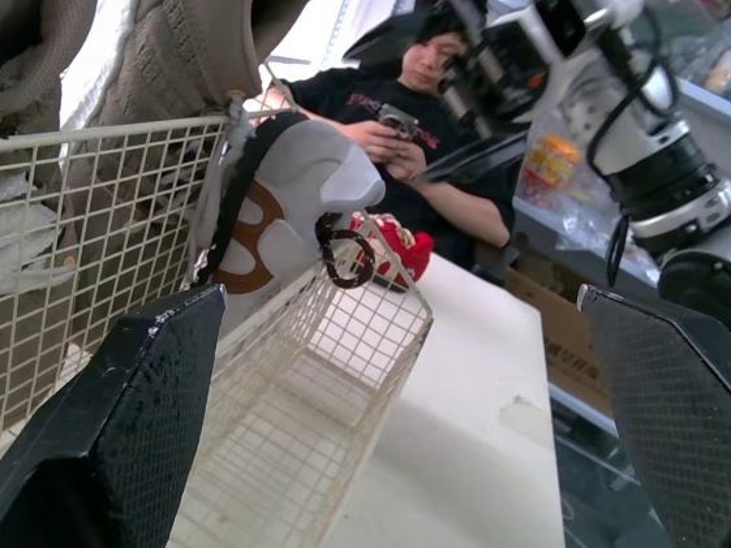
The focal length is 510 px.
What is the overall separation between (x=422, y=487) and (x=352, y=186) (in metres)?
0.238

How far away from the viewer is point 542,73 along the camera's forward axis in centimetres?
29.5

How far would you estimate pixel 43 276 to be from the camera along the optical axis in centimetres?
19.5

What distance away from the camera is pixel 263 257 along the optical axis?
0.828 feet

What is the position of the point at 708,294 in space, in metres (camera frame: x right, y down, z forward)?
(0.224, 0.013, 0.337)

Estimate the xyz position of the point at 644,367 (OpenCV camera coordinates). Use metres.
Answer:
(0.044, 0.015, 0.082)

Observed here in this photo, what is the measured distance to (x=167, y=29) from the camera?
19.9 cm

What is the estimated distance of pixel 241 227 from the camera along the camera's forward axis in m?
0.251

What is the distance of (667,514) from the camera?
0.248 ft

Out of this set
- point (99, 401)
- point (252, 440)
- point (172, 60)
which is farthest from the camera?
point (252, 440)

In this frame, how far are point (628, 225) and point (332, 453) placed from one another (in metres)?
0.279

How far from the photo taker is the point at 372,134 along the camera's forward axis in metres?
1.030

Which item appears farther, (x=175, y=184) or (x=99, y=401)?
(x=175, y=184)

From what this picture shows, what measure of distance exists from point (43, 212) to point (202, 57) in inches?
3.41

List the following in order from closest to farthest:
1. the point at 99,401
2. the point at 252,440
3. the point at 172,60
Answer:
the point at 99,401 < the point at 172,60 < the point at 252,440

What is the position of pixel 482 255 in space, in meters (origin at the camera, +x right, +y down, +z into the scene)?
(0.260, -0.043, 1.151)

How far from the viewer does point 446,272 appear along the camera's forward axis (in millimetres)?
728

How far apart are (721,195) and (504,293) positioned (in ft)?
1.381

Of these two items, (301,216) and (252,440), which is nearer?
(301,216)

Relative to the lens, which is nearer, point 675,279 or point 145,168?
point 145,168

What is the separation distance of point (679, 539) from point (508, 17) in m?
0.295

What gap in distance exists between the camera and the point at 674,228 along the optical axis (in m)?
0.364

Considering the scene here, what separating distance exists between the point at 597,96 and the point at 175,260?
0.288 m
